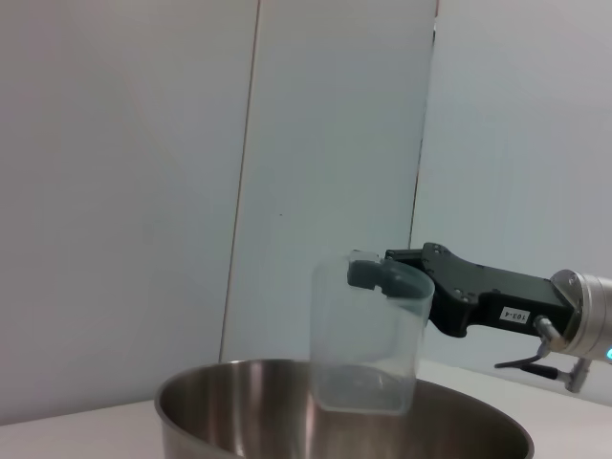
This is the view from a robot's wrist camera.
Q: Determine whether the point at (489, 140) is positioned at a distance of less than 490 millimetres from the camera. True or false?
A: False
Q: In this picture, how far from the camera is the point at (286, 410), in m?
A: About 0.428 metres
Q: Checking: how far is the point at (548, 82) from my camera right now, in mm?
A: About 808 millimetres
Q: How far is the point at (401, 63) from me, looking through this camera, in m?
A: About 0.873 metres
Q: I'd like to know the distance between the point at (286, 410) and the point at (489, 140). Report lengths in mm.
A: About 590 millimetres
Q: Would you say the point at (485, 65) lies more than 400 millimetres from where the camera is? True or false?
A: True
